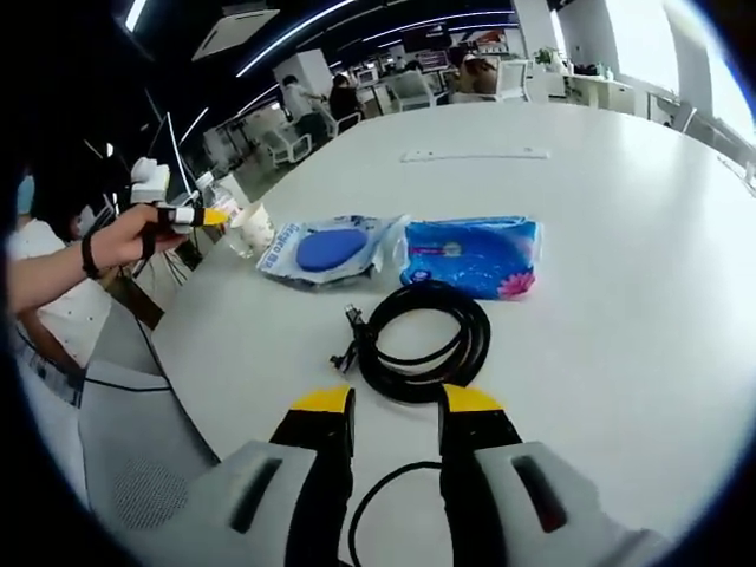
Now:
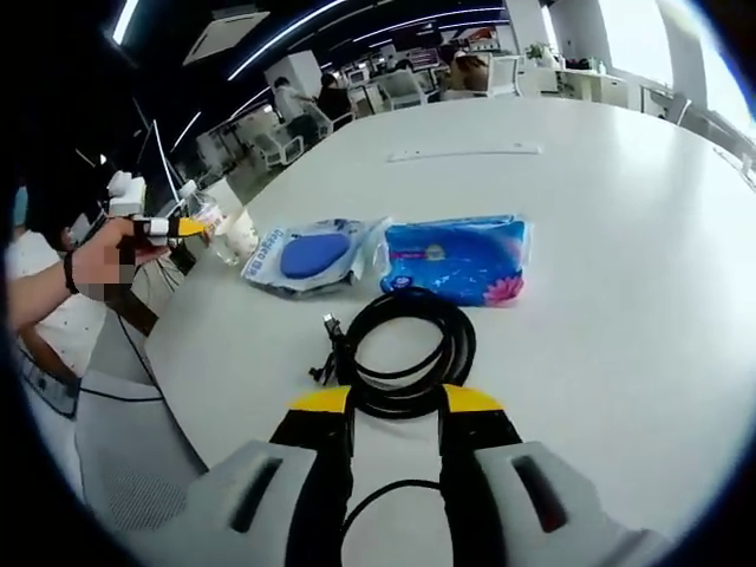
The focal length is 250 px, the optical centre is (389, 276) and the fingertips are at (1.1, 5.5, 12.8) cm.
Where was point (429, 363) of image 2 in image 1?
[447, 351]
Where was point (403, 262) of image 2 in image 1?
[421, 257]
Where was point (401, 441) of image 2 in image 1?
[417, 423]
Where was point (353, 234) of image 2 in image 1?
[370, 230]
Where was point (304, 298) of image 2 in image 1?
[323, 290]
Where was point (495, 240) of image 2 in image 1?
[509, 239]
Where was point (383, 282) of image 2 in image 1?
[402, 276]
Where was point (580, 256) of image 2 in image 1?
[586, 257]
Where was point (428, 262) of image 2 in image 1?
[445, 258]
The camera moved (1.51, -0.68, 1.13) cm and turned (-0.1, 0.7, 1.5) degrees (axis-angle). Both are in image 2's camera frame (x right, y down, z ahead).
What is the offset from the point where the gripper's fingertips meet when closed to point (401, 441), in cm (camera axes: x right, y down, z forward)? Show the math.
In image 1: (417, 423)
Lens distortion: too large to triangulate
Estimated depth ≈ 14.1 cm
Right of the camera ≈ 0.8 cm
Down from the camera ≈ 11.1 cm
Offset = (right, down, depth) − fingertips = (0.8, 11.1, 14.1) − (1.1, 5.5, 12.8) = (-0.3, 5.6, 1.3) cm
Would closing now pinch that exact spot? no
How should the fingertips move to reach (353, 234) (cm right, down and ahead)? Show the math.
In image 1: (370, 230)
Lens distortion: small
With the camera's turn undone = (370, 230) rotated by (0.1, -0.7, -1.5) degrees = (366, 230)
Parallax in x = 366 − 353 = 13 px
Pixels from centre = 366 − 389 = -23 px
Depth = (focal length × move right − pixels from centre × move ahead) / parallax = (250 × 1.51 − (-23) × 1.13) / 13 = (377.5 − (-25.99)) / 13 = 403.49 / 13 = 31.0 cm
Right of the camera = (x − centre x) × depth / focal length = (353 − 389) × 31.0 / 250 = -4.5 cm
Down from the camera = (y − centre y) × depth / focal length = (234 − 276) × 31.0 / 250 = -5.2 cm
Offset = (right, down, depth) − fingertips = (-4.5, -5.2, 31.0) − (1.1, 5.5, 12.8) = (-5.6, -10.7, 18.2) cm
Would closing now pinch that exact spot? no
